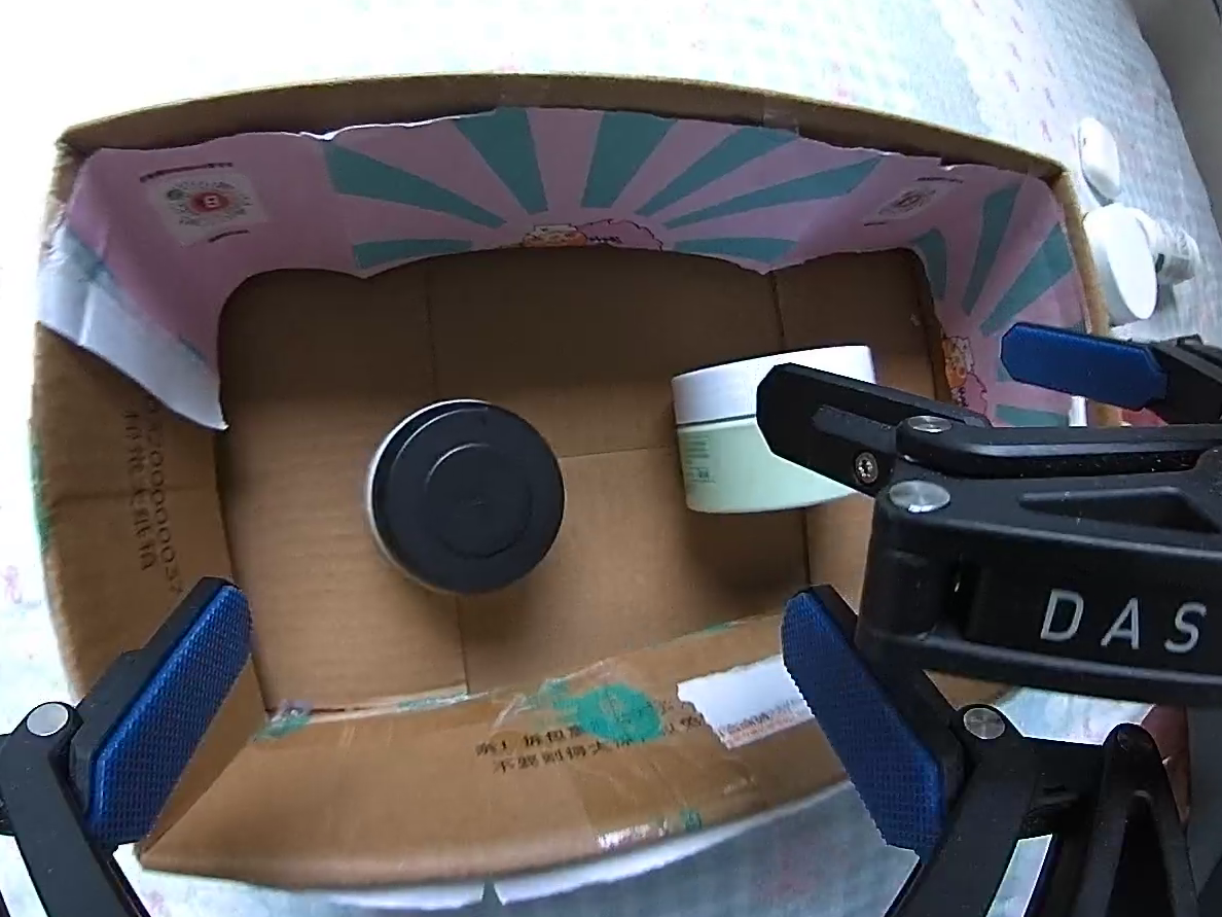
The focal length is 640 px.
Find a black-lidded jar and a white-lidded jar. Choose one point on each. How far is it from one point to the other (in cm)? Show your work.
Black-lidded jar: at (464, 489), depth ≈ 16.4 cm
White-lidded jar: at (732, 470), depth ≈ 18.3 cm
Difference across the image ≈ 7.9 cm
Depth difference = 18.3 − 16.4 = 1.9 cm
Distance = √(difference across the image² + depth difference²) = √(7.9² + 1.9²) = 8.1 cm
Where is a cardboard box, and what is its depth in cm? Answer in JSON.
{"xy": [401, 731], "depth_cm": 17.0}
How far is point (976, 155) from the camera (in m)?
0.152
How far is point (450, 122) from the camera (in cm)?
13.2
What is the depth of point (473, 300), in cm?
21.4
